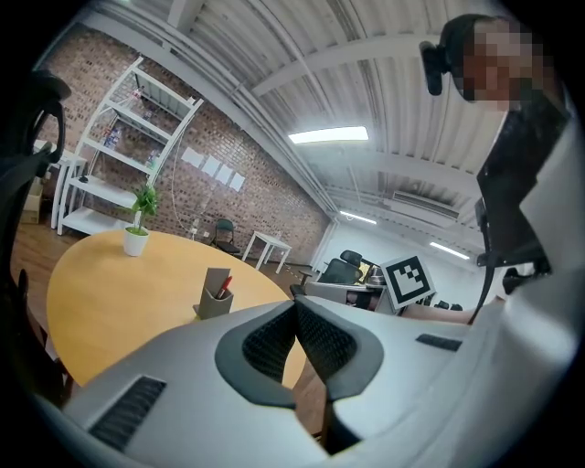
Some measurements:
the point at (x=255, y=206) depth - 2.79 meters
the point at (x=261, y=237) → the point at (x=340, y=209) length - 3.23 meters
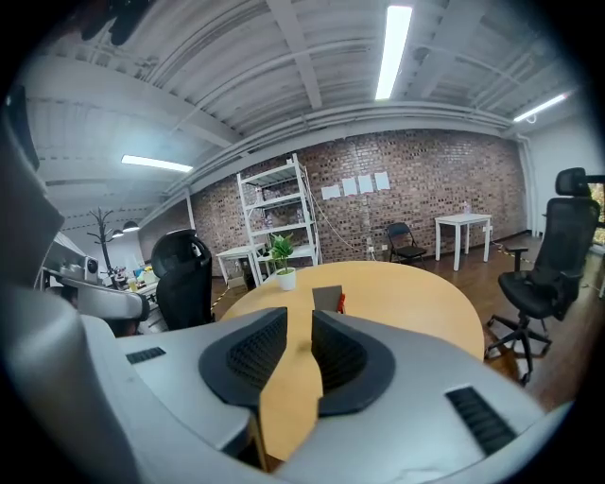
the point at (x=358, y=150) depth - 2.01 meters
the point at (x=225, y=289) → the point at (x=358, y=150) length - 3.45 meters
